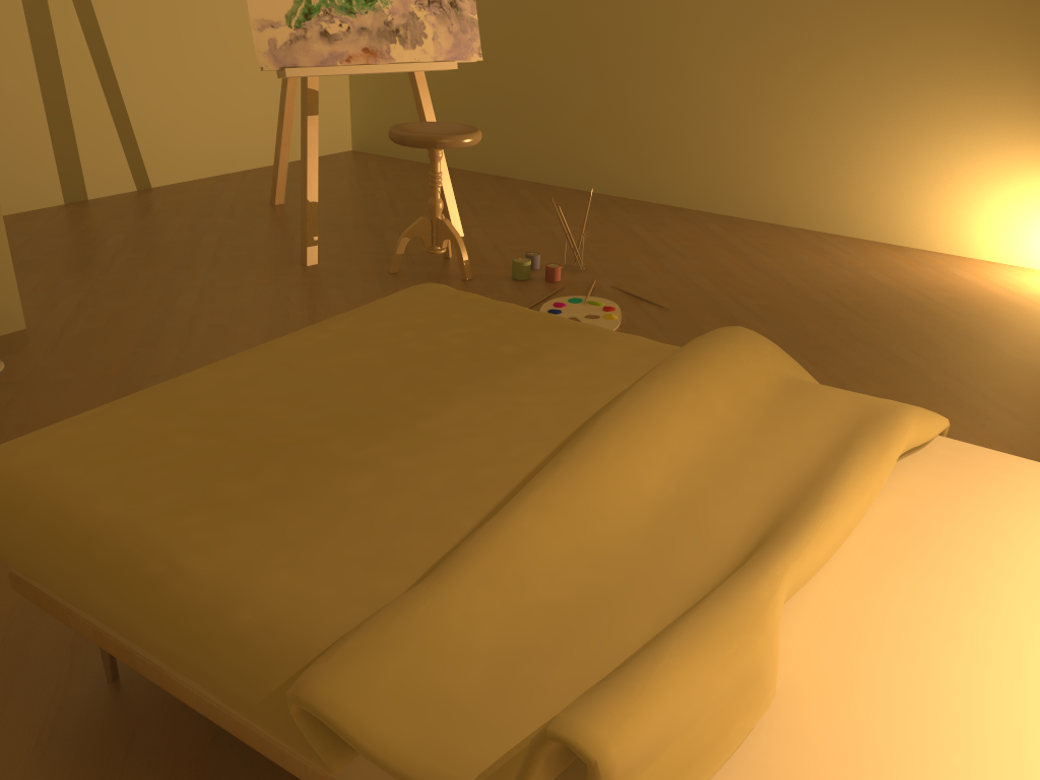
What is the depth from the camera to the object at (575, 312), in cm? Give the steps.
Opposite edges: (545, 301), (620, 321)
Actual size across the view ≈ 27.6 cm
Size in the image = √((620 − 545)² + (321 − 301)²) = 78 px
Focal length ≈ 900 px
Distance = focal length × actual size / size in the image = 900 × 27.6 / 78 = 318.5 cm
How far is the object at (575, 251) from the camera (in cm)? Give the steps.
Opposite edges: (582, 231), (579, 270)
Actual size across the view ≈ 15.7 cm
Size in the image = √((582 − 579)² + (270 − 231)²) = 39 px
Distance = focal length × actual size / size in the image = 900 × 15.7 / 39 = 362.3 cm
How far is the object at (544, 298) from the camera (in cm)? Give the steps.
Opposite edges: (529, 308), (564, 287)
Actual size across the view ≈ 15.1 cm
Size in the image = √((564 − 529)² + (308 − 287)²) = 41 px
Distance = focal length × actual size / size in the image = 900 × 15.1 / 41 = 331.5 cm
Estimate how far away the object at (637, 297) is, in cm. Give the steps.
Opposite edges: (611, 286), (669, 309)
Actual size across the view ≈ 23.3 cm
Size in the image = √((669 − 611)² + (309 − 286)²) = 62 px
Distance = focal length × actual size / size in the image = 900 × 23.3 / 62 = 338.2 cm
